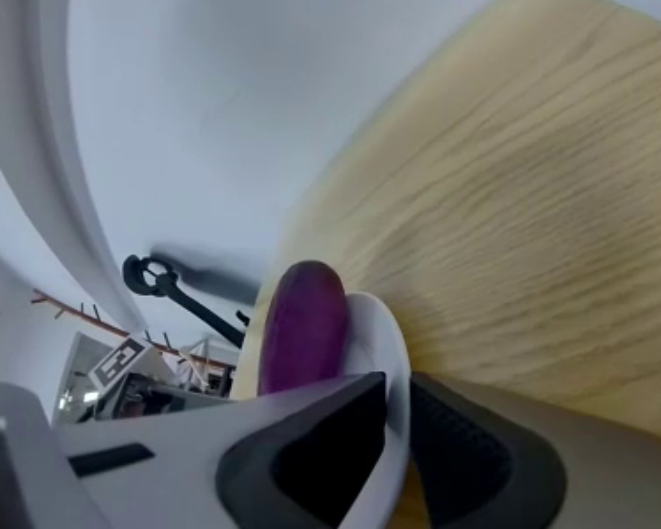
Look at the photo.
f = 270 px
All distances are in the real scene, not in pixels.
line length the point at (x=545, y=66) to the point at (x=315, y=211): 34.3 centimetres
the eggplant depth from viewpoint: 14.7 centimetres
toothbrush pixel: no toothbrush in view
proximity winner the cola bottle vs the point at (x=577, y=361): not in view
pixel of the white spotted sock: not in the image
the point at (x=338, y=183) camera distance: 36.6 centimetres
